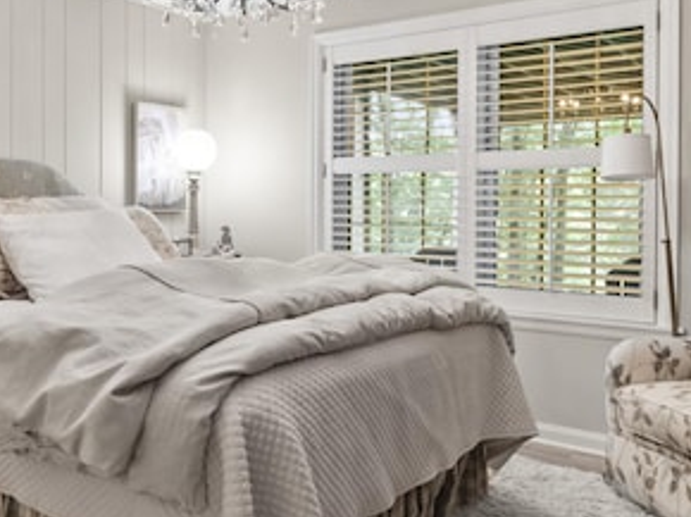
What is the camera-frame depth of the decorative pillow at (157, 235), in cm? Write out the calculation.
Edge pixels: (135, 205), (174, 257)
True size across the line of sight ≈ 33.4 cm
Apparent size = √((174 - 135)² + (257 - 205)²) = 65 px
Focal length ≈ 800 px
Depth = focal length · true size / apparent size = 800 · 33.4 / 65 = 411.1 cm
